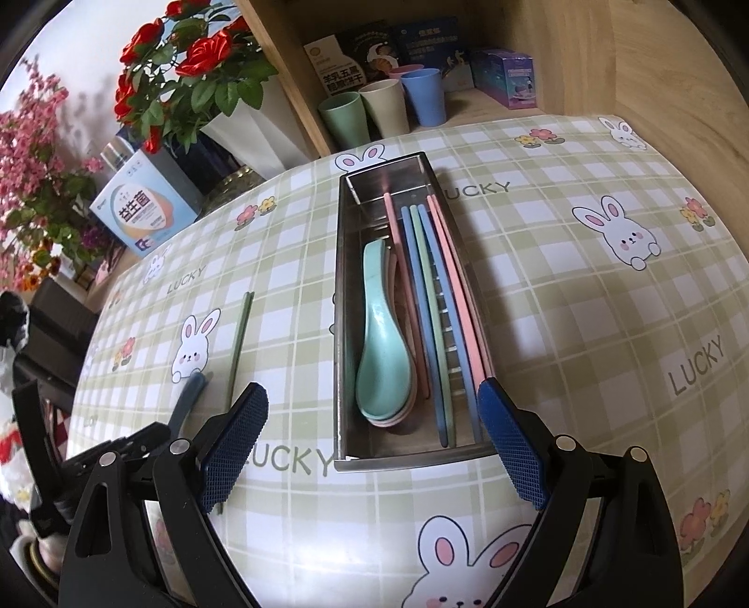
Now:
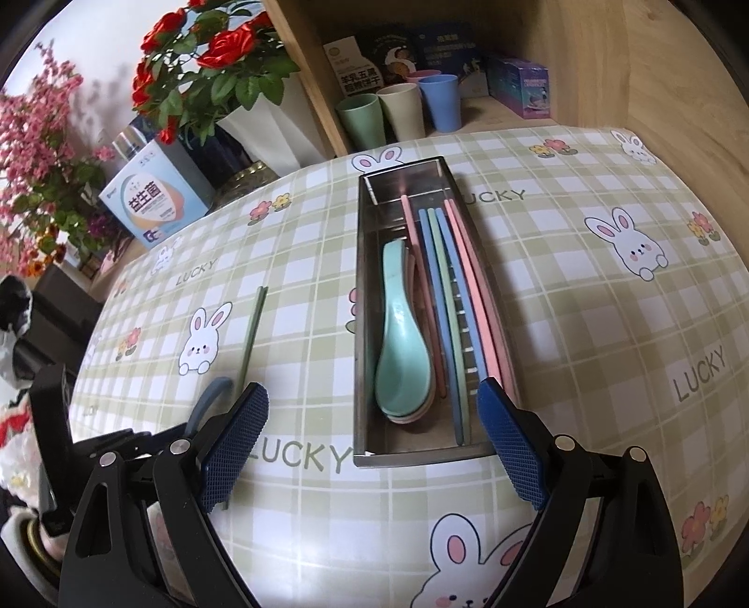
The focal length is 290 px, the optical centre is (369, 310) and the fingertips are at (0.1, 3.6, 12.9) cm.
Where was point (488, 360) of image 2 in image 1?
[471, 360]
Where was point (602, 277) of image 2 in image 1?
[591, 268]
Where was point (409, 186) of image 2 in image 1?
[392, 184]
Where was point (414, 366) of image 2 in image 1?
[395, 368]
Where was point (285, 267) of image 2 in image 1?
[271, 271]
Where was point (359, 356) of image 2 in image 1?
[338, 359]
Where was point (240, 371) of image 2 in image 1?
[229, 378]
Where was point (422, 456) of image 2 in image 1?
[407, 459]
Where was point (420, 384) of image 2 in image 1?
[400, 386]
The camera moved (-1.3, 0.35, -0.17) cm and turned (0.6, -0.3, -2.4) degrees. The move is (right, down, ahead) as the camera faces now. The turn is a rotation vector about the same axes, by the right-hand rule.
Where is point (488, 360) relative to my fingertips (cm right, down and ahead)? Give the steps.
Match in image 1: (471, 360)
Lens distortion: too large to triangulate
Estimated depth ≈ 18.3 cm
Right of the camera ≈ 8.0 cm
Down from the camera ≈ 3.4 cm
From the fingertips = (right, down, depth) - fingertips = (8.0, 3.4, 18.3) - (0.1, 3.6, 12.9) = (7.9, -0.2, 5.4) cm
Would closing now pinch that exact spot? no
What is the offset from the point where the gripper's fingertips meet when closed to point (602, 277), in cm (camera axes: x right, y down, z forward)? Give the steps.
Match in image 1: (591, 268)
Lens distortion: too large to triangulate
Estimated depth ≈ 18.7 cm
Right of the camera ≈ 19.9 cm
Down from the camera ≈ -2.9 cm
From the fingertips = (right, down, depth) - fingertips = (19.9, -2.9, 18.7) - (0.1, 3.6, 12.9) = (19.8, -6.5, 5.8) cm
Would closing now pinch that exact spot? no
